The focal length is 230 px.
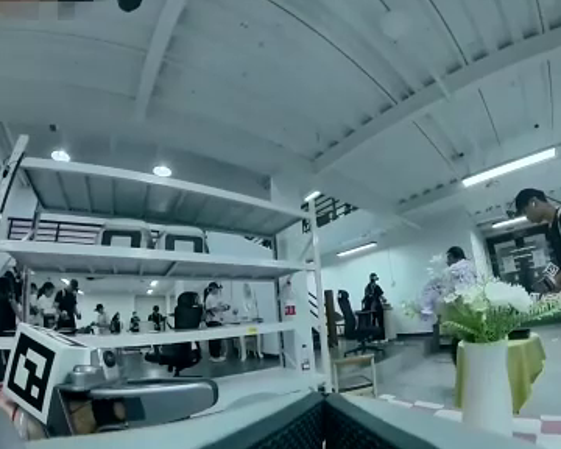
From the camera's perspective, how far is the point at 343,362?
1588 millimetres

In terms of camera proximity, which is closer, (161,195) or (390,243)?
(161,195)

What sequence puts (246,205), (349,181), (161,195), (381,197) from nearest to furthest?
(161,195) → (246,205) → (349,181) → (381,197)

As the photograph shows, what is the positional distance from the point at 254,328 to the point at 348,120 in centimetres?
216.1

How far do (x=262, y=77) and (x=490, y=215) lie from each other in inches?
193.09

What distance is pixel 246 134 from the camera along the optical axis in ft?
8.51

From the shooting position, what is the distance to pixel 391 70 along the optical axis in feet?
5.79

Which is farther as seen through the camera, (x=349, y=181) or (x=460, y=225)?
(x=460, y=225)

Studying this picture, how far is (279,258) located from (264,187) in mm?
1438

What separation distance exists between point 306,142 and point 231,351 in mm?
4467

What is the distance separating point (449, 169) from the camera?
2.96m

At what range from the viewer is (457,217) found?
3.86m

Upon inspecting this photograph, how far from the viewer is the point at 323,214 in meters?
5.38

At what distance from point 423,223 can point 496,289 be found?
4.85 m

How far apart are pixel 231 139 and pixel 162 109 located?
718 mm

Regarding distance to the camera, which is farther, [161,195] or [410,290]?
[410,290]

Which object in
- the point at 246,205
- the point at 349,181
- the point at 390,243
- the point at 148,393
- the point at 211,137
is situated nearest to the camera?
the point at 148,393

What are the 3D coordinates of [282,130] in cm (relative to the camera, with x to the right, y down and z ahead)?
(0.6, -100.6, 254.2)

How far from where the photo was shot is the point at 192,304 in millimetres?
2602

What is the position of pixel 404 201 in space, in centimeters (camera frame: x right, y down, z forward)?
(221.4, -48.6, 395.0)

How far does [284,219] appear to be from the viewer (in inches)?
76.96

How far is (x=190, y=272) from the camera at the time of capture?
165.2 cm

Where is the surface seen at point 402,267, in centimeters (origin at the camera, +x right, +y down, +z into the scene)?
(252.2, 82.4, 438.3)
